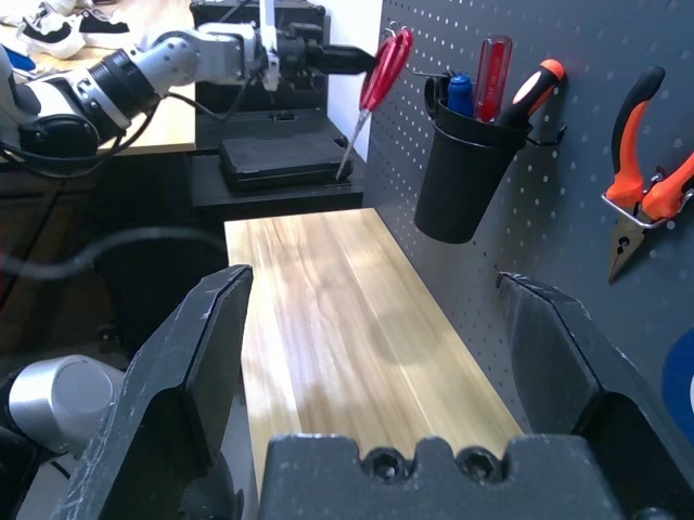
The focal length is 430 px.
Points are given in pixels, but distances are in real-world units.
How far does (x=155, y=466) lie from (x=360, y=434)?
0.415 meters

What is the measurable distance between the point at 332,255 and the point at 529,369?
2.032 ft

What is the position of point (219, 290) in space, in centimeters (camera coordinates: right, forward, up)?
(-2.8, 10.3, -0.7)

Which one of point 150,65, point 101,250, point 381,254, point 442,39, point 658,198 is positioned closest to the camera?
point 658,198

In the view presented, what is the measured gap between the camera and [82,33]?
1205 millimetres

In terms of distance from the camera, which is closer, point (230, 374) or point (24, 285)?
point (230, 374)

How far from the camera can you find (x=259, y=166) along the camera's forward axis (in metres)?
1.092

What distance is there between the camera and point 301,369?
52.4 centimetres

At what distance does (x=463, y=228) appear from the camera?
396mm

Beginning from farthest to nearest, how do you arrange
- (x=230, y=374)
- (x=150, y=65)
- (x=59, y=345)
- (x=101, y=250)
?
(x=59, y=345) → (x=101, y=250) → (x=150, y=65) → (x=230, y=374)

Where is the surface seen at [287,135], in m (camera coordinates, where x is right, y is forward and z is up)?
(-0.164, 1.391, 0.402)

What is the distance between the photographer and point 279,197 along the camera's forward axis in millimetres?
1065

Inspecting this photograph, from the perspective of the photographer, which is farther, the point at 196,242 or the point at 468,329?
the point at 196,242

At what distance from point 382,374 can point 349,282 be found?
0.178 m

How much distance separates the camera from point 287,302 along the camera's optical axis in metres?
0.617

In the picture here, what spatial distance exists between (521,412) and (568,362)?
44.0 centimetres

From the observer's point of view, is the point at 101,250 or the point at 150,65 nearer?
the point at 150,65

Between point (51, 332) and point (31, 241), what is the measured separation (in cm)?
50.7

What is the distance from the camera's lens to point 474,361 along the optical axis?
55.1cm

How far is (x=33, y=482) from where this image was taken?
43.3 cm

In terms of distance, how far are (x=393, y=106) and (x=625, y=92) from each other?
1.429 ft

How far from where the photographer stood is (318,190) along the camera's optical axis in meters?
1.114

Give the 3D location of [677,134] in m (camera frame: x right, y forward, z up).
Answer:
(0.222, 0.279, 0.082)
